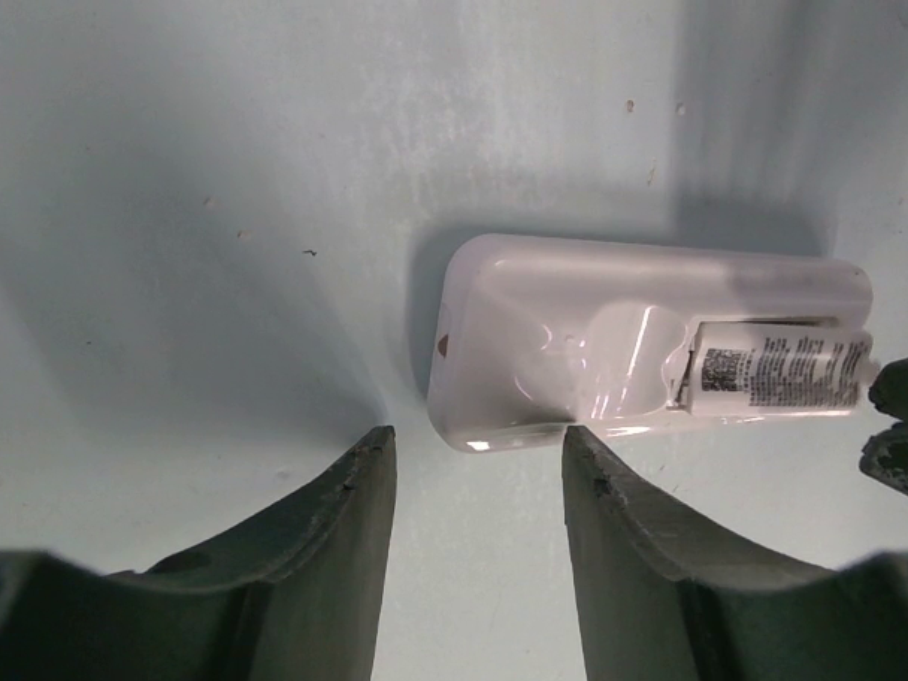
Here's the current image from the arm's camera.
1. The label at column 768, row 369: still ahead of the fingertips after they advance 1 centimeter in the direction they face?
yep
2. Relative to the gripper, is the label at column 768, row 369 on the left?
nope
